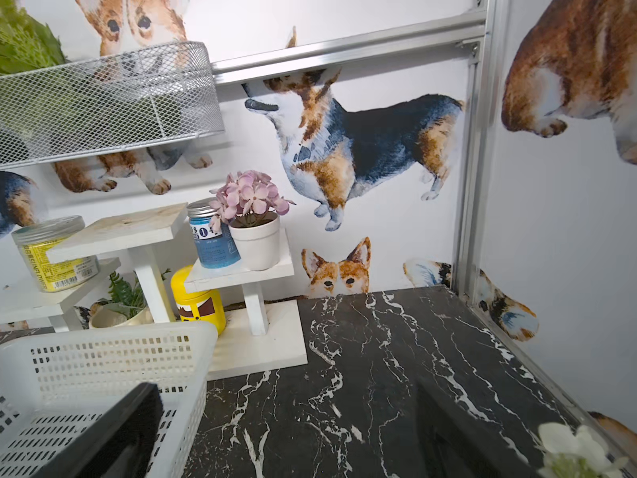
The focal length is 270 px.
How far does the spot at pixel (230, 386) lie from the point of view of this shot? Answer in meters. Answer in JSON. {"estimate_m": 0.384}
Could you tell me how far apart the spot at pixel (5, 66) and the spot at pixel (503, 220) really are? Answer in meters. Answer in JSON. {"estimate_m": 0.738}
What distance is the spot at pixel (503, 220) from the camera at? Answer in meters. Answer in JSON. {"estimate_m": 0.455}
